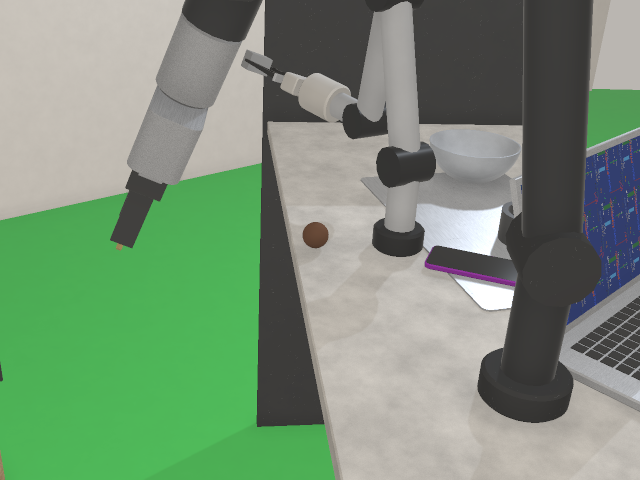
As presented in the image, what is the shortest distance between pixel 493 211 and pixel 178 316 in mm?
1557

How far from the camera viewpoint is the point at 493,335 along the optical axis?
0.94 m

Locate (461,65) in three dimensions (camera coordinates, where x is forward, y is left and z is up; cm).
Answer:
(172.4, -32.5, 40.1)

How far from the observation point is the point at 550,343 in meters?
0.77

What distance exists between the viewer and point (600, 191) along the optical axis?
3.230 ft

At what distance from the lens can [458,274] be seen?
3.534 ft

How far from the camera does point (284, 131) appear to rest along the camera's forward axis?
1664mm

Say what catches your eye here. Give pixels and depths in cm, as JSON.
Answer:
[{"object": "phone", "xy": [472, 265], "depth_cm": 109.1}, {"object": "ball", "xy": [315, 235], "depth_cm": 111.6}]

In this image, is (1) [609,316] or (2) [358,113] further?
(2) [358,113]

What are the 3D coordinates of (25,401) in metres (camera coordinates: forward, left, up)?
(2.149, 0.843, -0.462)

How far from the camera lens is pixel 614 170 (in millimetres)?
1010

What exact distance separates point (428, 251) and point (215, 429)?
115.9cm

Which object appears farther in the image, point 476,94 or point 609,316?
point 476,94

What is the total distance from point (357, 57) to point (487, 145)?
1.260 feet

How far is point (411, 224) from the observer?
1.13m

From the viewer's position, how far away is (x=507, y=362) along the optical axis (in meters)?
0.80

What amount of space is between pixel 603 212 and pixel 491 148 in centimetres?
52.2
